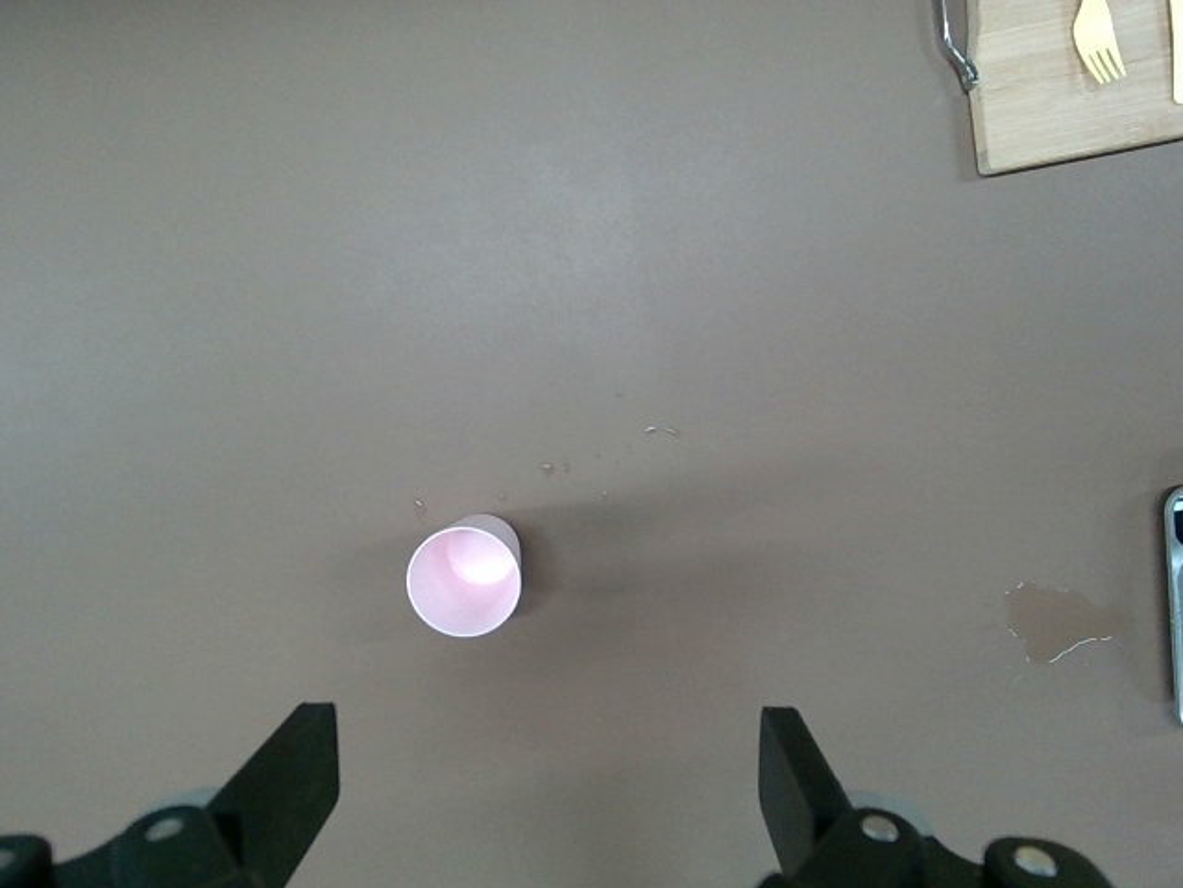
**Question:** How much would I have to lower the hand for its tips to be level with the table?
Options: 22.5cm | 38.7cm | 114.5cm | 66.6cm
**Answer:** 38.7cm

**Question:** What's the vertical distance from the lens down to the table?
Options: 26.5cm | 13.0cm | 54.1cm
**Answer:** 54.1cm

